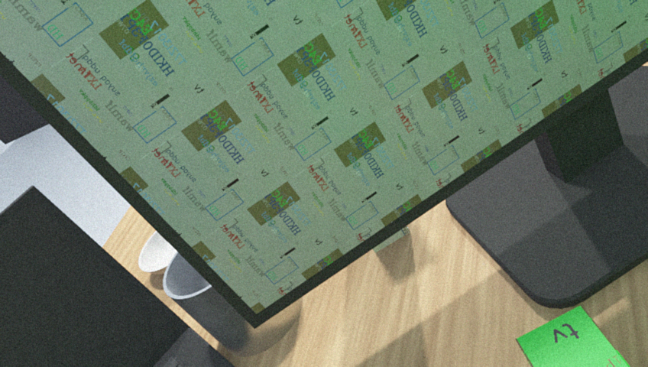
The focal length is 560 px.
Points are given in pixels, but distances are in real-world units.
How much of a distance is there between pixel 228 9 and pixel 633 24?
0.902 feet

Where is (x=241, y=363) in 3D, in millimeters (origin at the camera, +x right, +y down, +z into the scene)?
(-74, 161, 503)

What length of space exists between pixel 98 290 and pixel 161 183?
22.7 cm

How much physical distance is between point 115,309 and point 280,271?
21.5cm

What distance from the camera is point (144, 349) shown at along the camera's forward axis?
539mm

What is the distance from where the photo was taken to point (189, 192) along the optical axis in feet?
1.141

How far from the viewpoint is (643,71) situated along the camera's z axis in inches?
19.40

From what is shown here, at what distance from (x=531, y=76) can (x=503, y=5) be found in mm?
56

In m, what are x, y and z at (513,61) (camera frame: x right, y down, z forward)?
(0.124, -0.080, 0.371)

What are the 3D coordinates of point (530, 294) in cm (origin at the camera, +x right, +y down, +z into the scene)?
(14.4, 7.7, 39.2)

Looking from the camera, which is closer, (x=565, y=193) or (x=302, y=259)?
(x=302, y=259)

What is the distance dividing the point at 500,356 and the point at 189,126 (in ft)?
0.831

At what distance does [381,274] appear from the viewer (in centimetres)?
49.3

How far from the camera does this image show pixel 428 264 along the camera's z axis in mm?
473

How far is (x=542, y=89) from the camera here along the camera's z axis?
15.24 inches

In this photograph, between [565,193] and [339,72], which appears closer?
[339,72]

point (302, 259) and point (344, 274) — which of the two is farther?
point (344, 274)

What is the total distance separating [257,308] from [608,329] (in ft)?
0.764

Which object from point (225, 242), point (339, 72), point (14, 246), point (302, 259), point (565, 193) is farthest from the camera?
point (14, 246)

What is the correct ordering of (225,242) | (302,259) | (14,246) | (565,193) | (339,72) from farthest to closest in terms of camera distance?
1. (14,246)
2. (565,193)
3. (302,259)
4. (225,242)
5. (339,72)

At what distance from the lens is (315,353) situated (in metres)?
0.467

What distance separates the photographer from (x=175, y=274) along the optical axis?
0.511 m

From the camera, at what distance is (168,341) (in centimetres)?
55.1
